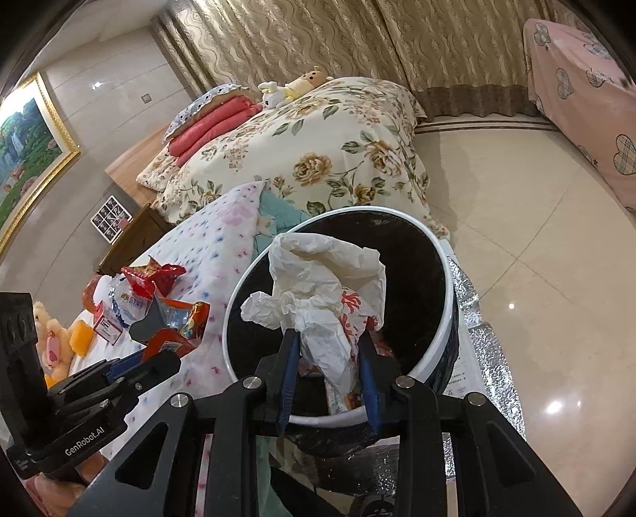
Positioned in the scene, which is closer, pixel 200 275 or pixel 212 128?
pixel 200 275

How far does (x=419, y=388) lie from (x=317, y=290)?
2.43 inches

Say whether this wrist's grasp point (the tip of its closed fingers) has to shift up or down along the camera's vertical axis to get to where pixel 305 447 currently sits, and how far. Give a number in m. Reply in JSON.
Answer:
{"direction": "down", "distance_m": 0.084}

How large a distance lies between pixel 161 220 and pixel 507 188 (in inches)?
73.92

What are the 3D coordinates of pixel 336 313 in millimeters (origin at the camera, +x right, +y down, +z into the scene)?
(6, 17, 106)

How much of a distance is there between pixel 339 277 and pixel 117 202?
1.80 meters

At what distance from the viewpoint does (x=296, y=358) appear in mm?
102

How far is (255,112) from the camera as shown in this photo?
118.9 centimetres

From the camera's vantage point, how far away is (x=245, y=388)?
0.07 metres

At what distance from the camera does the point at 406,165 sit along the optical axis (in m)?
0.70

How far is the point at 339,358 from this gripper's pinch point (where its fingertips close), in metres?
0.03

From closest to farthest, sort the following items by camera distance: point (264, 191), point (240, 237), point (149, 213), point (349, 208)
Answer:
1. point (349, 208)
2. point (240, 237)
3. point (264, 191)
4. point (149, 213)

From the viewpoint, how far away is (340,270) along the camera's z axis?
118mm

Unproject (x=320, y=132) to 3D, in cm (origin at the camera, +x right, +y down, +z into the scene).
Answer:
(-0.7, -46.4, 71.6)

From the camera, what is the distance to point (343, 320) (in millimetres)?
105

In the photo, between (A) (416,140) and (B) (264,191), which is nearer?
(B) (264,191)

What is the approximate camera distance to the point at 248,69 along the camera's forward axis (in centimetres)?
142.2

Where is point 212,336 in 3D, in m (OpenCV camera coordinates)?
(-0.098, 0.056, 0.196)

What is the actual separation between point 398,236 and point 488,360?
10.56 inches

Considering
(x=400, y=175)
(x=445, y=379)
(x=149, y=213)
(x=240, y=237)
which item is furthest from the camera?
(x=149, y=213)

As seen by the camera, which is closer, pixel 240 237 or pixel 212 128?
pixel 240 237

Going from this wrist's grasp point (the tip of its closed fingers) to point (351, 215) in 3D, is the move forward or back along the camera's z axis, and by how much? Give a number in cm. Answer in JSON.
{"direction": "forward", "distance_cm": 11.4}

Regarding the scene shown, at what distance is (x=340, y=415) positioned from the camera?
0.12 meters

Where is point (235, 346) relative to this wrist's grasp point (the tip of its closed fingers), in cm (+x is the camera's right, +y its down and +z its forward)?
(-7.9, 2.9, 7.2)

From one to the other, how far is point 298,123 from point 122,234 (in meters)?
1.19

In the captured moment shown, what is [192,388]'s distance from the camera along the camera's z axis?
0.518ft

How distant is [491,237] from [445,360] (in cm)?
72.3
